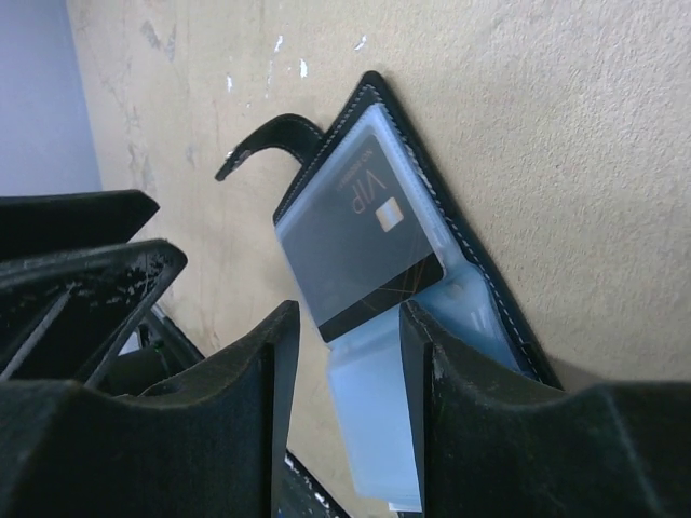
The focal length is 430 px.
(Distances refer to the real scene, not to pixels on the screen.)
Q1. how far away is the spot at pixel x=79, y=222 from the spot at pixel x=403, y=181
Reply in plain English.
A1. roughly 0.139 meters

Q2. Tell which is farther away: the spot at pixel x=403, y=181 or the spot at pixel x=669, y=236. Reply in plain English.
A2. The spot at pixel x=403, y=181, it's more distant.

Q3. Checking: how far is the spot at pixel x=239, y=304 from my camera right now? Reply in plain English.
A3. The camera is 0.289 meters from the spot at pixel x=239, y=304.

